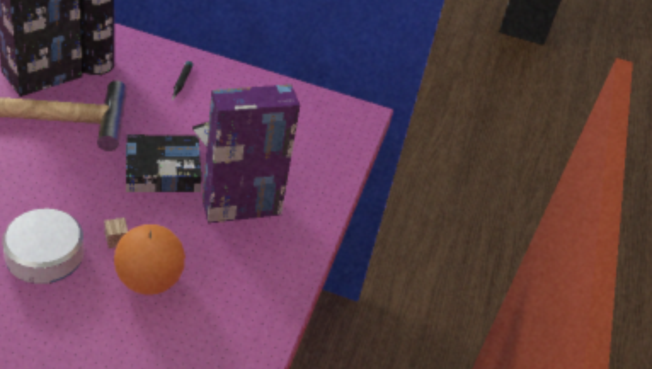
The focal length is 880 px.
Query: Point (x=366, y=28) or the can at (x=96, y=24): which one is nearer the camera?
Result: the can at (x=96, y=24)
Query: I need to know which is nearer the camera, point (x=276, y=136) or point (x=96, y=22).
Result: point (x=276, y=136)
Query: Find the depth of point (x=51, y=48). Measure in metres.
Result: 1.123 metres
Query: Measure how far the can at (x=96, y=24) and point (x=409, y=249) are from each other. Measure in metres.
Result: 1.161 metres
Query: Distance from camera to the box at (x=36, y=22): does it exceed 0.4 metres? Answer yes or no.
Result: yes
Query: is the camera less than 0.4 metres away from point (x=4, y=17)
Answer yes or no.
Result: no
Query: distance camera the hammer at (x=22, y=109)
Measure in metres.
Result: 1.096 metres
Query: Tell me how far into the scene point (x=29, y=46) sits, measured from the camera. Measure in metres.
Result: 1.099 metres
